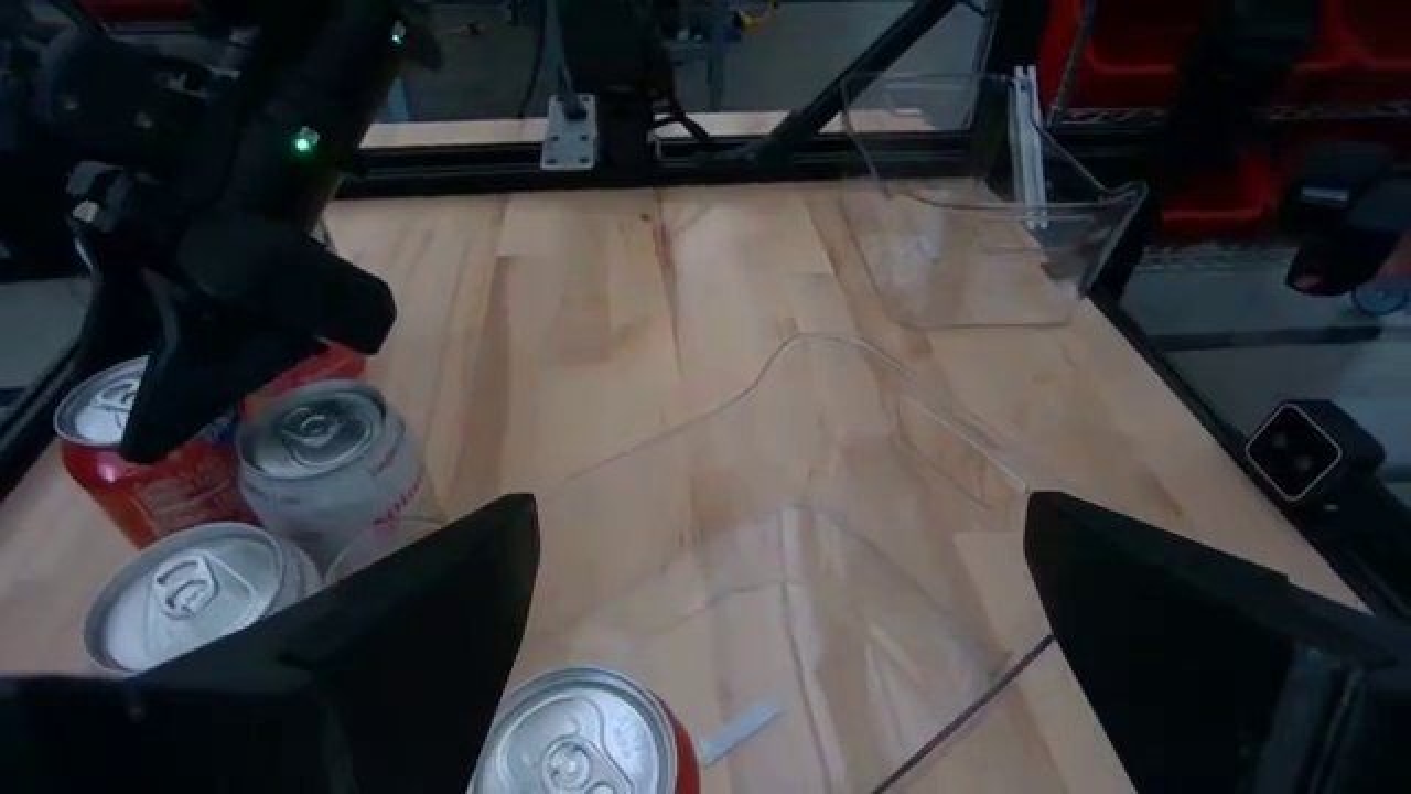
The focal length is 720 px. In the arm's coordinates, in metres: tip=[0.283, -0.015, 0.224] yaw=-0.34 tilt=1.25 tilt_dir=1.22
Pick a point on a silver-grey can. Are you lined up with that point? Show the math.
Silver-grey can: pixel (217, 574)
Going straight down, the gripper lands: below the picture
Offset right in the picture ≈ -0.167 m
Offset up in the picture ≈ 0.069 m
Picture right, in the arm's axes = (cos(yaw), sin(yaw)) = (cos(-0.34), sin(-0.34)) = (0.943, -0.333)
Picture up, in the arm's axes = (-sin(yaw), cos(yaw)) = (0.333, 0.943)
Move = offset right × picture right + offset up × picture up = -0.167 × (0.943, -0.333) + 0.069 × (0.333, 0.943) = (-0.135, 0.121) m
Target = tip + move = (0.283, -0.015) + (-0.135, 0.121) = (0.148, 0.106) m
Length of the move = √((-0.135)² + 0.121²) = 0.181 m
Lined up (within 0.02 m)? 0.181 ≥ 0.02, so no
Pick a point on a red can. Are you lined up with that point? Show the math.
Red can: pixel (173, 495)
Going straight down, the gripper lands: below the picture
Offset right in the picture ≈ -0.223 m
Offset up in the picture ≈ 0.124 m
Picture right, in the arm's axes = (cos(yaw), sin(yaw)) = (cos(-0.34), sin(-0.34)) = (0.943, -0.333)
Picture up, in the arm's axes = (-sin(yaw), cos(yaw)) = (0.333, 0.943)
Move = offset right × picture right + offset up × picture up = -0.223 × (0.943, -0.333) + 0.124 × (0.333, 0.943) = (-0.169, 0.191) m
Target = tip + move = (0.283, -0.015) + (-0.169, 0.191) = (0.114, 0.176) m
Length of the move = √((-0.169)² + 0.191²) = 0.255 m
Lined up (within 0.02 m)? 0.255 ≥ 0.02, so no
